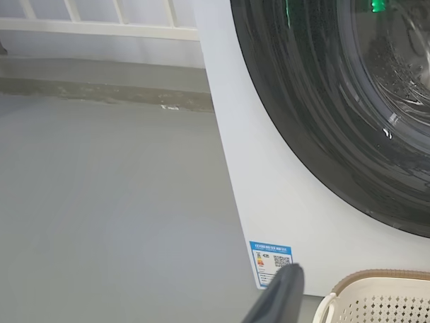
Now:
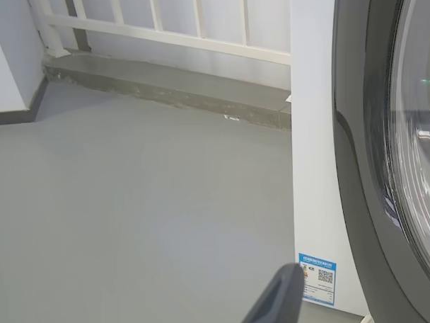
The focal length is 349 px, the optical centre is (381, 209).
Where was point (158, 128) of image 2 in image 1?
[91, 128]
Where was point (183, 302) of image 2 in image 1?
[136, 310]
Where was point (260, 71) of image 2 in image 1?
[196, 53]
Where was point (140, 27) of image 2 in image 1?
[54, 20]
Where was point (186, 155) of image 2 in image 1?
[124, 153]
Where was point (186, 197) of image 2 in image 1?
[128, 198]
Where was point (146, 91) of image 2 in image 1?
[72, 89]
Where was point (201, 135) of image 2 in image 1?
[140, 130]
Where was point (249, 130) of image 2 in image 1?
[192, 119]
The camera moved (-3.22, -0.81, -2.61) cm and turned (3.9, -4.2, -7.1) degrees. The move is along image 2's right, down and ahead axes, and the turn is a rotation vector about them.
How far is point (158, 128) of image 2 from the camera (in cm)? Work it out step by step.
Match in image 1: (91, 128)
Lens distortion: too large to triangulate
Estimated depth ~ 109.6 cm
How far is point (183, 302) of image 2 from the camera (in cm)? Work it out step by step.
Match in image 1: (136, 310)
Lens distortion: too large to triangulate
Estimated depth ~ 60.6 cm
